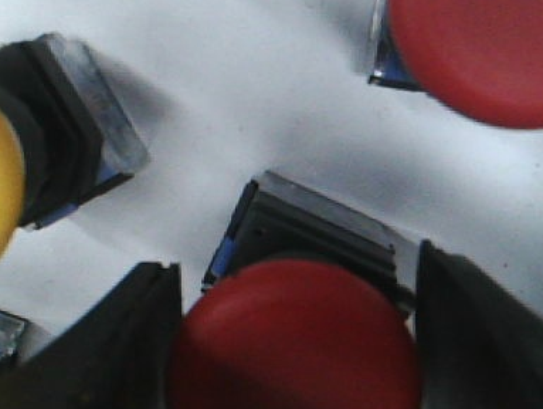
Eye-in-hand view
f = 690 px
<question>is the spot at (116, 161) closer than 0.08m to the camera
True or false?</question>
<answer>False</answer>
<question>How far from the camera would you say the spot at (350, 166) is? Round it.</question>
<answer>0.17m</answer>
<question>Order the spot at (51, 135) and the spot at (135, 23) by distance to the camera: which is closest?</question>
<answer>The spot at (51, 135)</answer>
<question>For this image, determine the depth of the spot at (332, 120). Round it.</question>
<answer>0.17m</answer>
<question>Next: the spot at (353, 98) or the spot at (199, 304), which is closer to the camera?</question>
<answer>The spot at (199, 304)</answer>
